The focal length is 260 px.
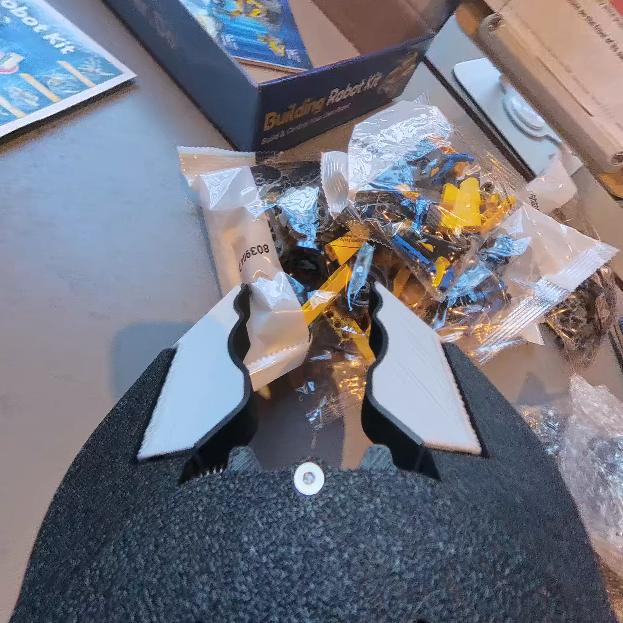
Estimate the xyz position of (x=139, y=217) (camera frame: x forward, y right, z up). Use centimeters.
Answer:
(17.0, -11.2, 6.1)

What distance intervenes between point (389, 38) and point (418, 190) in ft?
0.804

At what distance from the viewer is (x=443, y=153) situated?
0.587ft

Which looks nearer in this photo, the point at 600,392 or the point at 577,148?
the point at 600,392

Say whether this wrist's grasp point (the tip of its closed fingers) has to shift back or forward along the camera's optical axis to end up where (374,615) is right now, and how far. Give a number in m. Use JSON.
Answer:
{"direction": "back", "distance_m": 0.116}

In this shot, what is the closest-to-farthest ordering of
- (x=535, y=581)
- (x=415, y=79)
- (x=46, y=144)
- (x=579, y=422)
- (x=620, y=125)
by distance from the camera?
(x=535, y=581)
(x=46, y=144)
(x=579, y=422)
(x=620, y=125)
(x=415, y=79)

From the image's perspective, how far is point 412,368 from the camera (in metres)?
0.082

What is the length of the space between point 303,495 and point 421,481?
0.023 meters

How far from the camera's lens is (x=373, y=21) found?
0.282 meters

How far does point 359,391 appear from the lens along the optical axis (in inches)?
7.15

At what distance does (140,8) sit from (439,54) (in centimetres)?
38.3

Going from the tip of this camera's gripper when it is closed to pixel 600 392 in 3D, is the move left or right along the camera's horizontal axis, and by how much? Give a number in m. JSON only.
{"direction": "right", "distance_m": 0.220}

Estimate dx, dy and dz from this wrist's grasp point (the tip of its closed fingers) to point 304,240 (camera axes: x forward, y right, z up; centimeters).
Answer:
(0.2, -0.4, 2.8)

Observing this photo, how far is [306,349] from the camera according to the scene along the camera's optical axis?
0.144m

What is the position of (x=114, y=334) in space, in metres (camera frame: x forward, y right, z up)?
(0.147, -0.111, -0.013)

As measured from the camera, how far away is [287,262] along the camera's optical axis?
156mm

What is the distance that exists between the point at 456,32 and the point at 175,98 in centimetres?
47.5

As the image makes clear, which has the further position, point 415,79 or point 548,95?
point 415,79

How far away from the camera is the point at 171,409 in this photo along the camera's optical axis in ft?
0.226

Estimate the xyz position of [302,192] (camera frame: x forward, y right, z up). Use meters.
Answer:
(0.168, -0.006, 0.077)

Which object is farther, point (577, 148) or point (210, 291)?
point (577, 148)

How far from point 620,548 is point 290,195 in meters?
0.263

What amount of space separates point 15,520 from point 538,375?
0.363m

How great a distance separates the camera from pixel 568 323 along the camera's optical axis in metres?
0.254

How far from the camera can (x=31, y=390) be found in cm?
12.9

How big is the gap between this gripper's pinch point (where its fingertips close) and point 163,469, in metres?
0.112

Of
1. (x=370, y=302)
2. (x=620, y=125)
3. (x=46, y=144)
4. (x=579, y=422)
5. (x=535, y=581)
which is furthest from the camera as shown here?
(x=620, y=125)
